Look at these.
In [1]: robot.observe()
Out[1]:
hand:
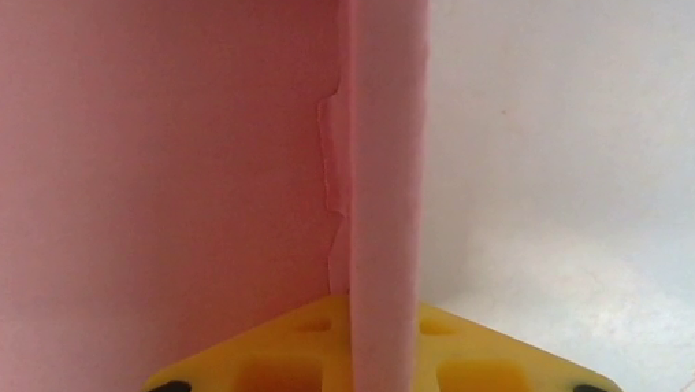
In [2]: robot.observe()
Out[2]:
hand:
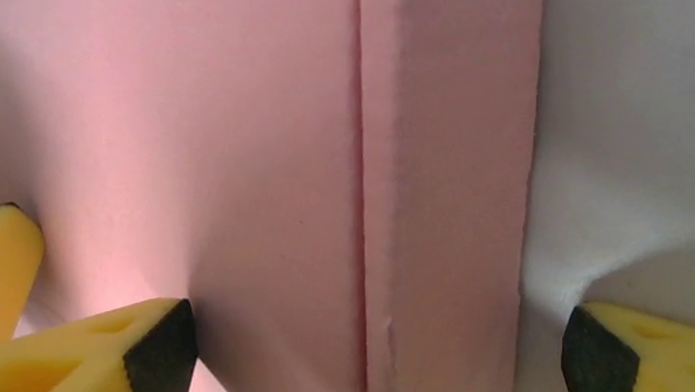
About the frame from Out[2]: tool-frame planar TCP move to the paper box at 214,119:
2.5 cm to the left, then 3.8 cm up
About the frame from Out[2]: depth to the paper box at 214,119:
8.0 cm
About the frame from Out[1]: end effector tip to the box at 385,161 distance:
5.7 cm
